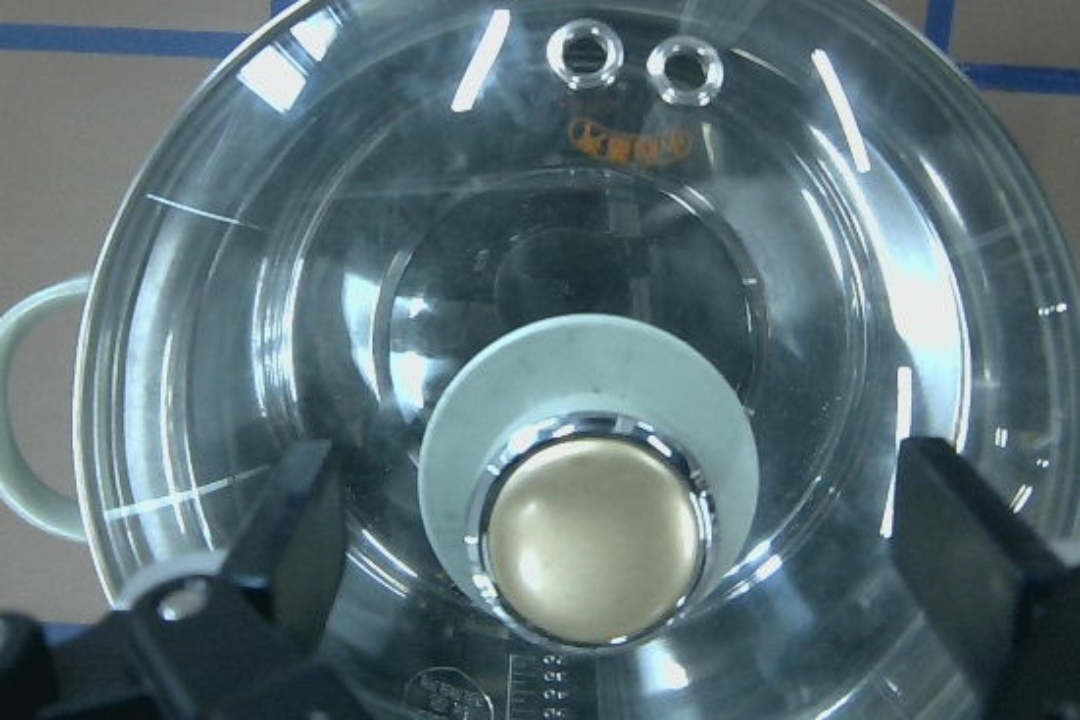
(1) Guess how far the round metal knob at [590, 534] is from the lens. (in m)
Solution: 0.130 m
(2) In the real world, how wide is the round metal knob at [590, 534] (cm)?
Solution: 3.0 cm
